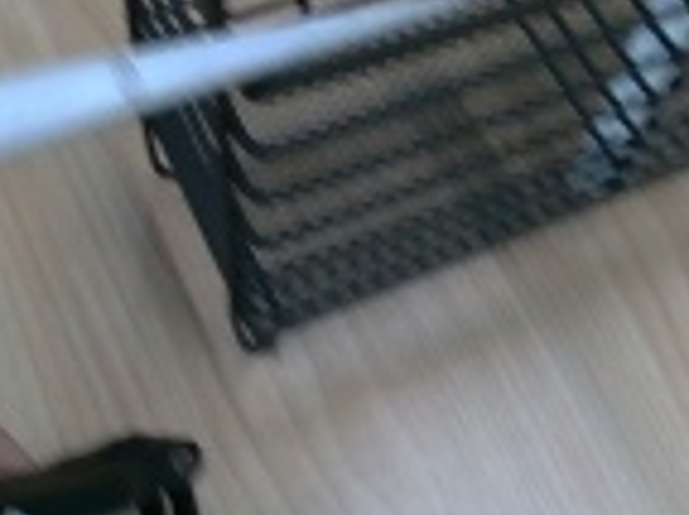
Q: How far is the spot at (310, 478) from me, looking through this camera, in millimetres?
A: The spot at (310, 478) sits about 269 millimetres away.
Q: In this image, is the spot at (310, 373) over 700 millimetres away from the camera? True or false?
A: False.
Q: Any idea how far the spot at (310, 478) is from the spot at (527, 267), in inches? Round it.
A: 3 inches or so.
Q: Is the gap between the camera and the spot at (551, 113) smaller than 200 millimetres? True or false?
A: False.
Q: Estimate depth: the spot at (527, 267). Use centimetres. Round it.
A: The camera is 30 centimetres from the spot at (527, 267).
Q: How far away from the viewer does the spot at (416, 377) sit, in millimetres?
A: Estimated at 284 millimetres.
